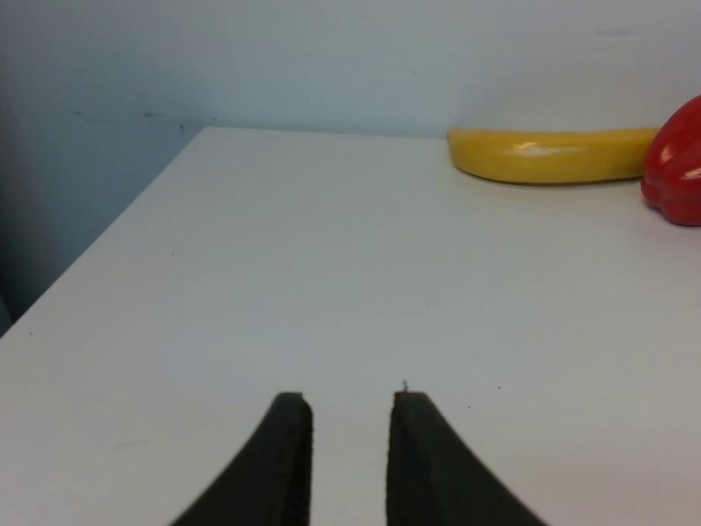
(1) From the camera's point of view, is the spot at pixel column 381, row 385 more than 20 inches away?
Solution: No
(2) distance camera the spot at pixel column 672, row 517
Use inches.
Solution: 10.9
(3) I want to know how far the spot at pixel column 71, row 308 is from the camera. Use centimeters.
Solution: 40.2
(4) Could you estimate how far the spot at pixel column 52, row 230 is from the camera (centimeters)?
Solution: 75.7
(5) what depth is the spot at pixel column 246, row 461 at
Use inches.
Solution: 3.6
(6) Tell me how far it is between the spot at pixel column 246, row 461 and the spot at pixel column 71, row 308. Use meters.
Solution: 0.344
